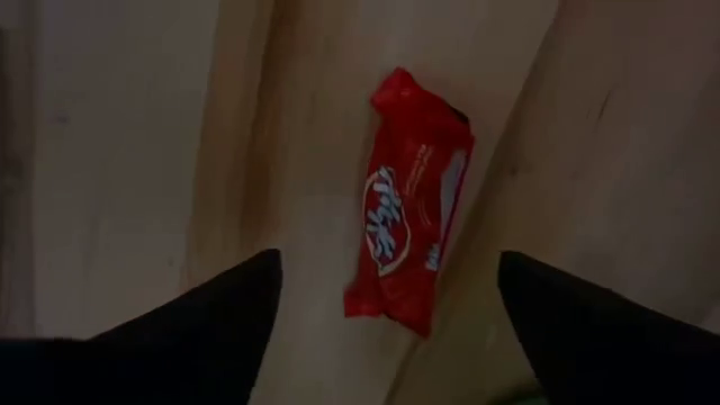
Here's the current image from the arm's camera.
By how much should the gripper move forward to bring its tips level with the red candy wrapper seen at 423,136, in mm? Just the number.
9
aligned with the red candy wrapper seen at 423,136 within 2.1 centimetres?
No.
